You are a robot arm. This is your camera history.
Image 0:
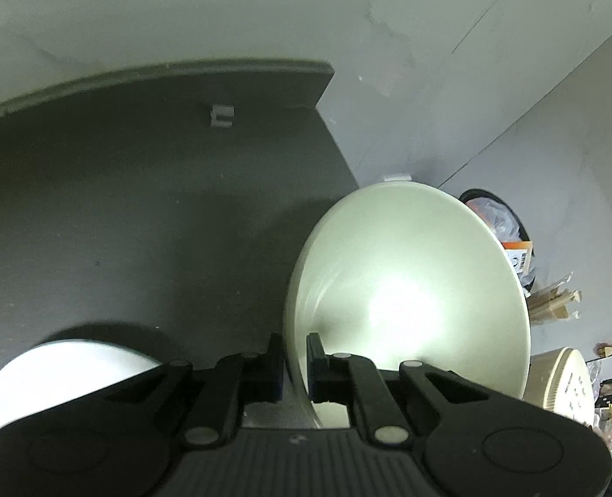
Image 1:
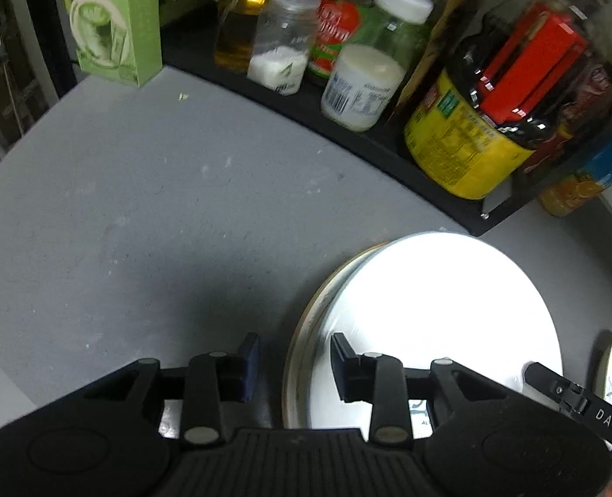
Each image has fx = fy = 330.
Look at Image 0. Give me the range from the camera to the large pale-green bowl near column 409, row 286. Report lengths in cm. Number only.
20.5
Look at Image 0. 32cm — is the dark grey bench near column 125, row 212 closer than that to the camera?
Yes.
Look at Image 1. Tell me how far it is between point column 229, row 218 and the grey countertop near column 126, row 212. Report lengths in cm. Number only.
7.5
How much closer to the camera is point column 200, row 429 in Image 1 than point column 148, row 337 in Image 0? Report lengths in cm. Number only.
12.1
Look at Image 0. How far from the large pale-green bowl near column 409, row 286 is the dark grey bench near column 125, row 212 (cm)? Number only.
20.3
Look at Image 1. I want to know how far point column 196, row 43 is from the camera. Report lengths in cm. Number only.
26.7
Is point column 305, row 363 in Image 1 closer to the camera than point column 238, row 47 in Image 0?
Yes.
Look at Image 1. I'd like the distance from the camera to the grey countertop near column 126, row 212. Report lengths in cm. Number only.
20.1
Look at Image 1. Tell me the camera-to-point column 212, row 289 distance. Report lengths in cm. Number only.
19.8
